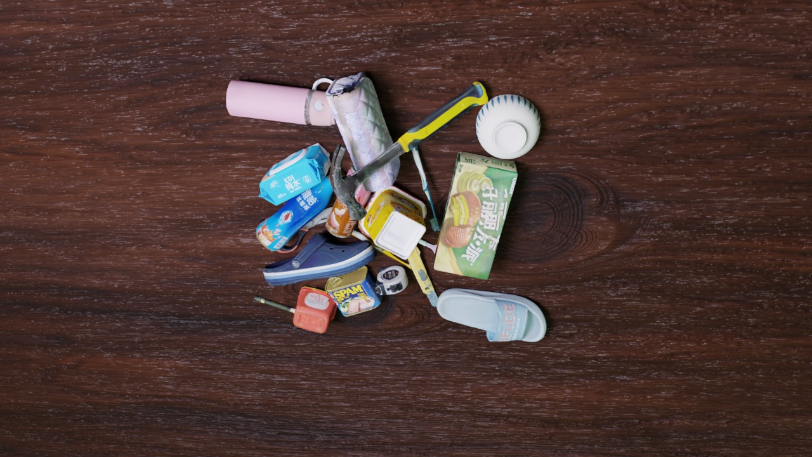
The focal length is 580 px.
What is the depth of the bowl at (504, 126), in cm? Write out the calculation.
Edge pixels: (507, 94), (507, 159)
Real span across the view ≈ 11.7 cm
Apparent span = 159 − 94 = 65 px
Distance from the camera = focal length × real span ÷ apparent span = 580 × 11.7 ÷ 65 = 104.4 cm
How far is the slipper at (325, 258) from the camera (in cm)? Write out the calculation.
Edge pixels: (263, 269), (374, 250)
Real span across the view ≈ 23.7 cm
Apparent span = √((374 − 263)² + (269 − 250)²) = 113 px
Distance from the camera = focal length × real span ÷ apparent span = 580 × 23.7 ÷ 113 = 121.6 cm
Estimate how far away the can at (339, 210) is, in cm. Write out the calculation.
Edge pixels: (354, 169), (327, 231)
Real span across the view ≈ 13.3 cm
Apparent span = √((354 − 327)² + (231 − 169)²) = 68 px
Distance from the camera = focal length × real span ÷ apparent span = 580 × 13.3 ÷ 68 = 113.4 cm
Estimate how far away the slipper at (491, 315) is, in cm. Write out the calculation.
Edge pixels: (437, 310), (546, 322)
Real span across the view ≈ 23.8 cm
Apparent span = √((546 − 437)² + (322 − 310)²) = 110 px
Distance from the camera = focal length × real span ÷ apparent span = 580 × 23.8 ÷ 110 = 125.5 cm
